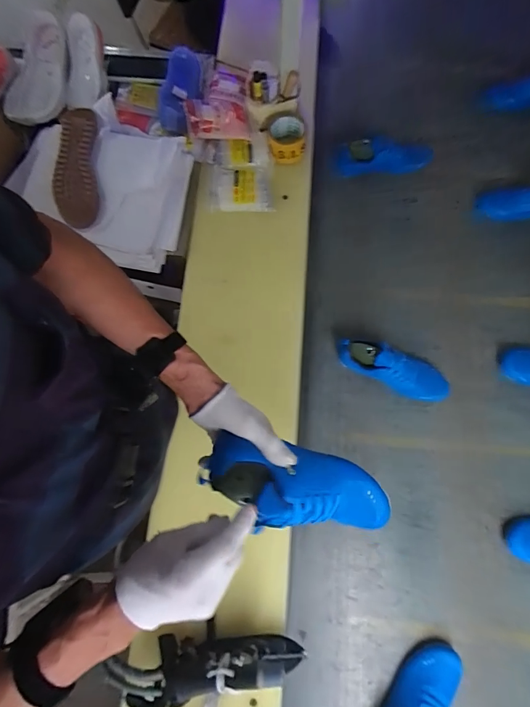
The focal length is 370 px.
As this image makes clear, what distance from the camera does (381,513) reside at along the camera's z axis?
48.4 cm

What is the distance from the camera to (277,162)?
89.6cm

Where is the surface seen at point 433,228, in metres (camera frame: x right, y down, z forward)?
(0.419, -0.311, 0.929)

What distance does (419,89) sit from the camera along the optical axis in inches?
45.18

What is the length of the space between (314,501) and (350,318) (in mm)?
548

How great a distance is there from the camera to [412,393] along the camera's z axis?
79.3 cm

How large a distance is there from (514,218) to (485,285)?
195 mm

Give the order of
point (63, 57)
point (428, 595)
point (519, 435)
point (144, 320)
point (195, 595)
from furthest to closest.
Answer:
point (63, 57) > point (519, 435) > point (428, 595) > point (144, 320) > point (195, 595)

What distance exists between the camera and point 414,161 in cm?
93.7

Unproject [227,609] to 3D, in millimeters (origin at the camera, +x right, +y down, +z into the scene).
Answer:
(-66, 444, 649)

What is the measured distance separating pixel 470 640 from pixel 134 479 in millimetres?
710

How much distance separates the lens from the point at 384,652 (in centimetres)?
69.8

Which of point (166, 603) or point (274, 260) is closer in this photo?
point (166, 603)

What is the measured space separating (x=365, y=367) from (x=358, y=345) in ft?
0.170

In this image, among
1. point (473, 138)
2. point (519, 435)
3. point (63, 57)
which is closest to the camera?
point (519, 435)

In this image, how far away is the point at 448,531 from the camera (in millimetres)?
751

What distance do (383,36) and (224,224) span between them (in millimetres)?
802

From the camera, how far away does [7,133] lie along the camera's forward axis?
0.852 metres

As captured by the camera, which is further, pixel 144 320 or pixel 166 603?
pixel 144 320

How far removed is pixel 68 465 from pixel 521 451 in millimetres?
869

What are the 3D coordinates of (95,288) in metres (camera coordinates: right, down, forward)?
(-0.189, -0.073, 0.416)

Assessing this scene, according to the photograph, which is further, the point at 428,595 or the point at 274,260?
the point at 274,260

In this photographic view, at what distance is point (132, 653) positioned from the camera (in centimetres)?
61.2
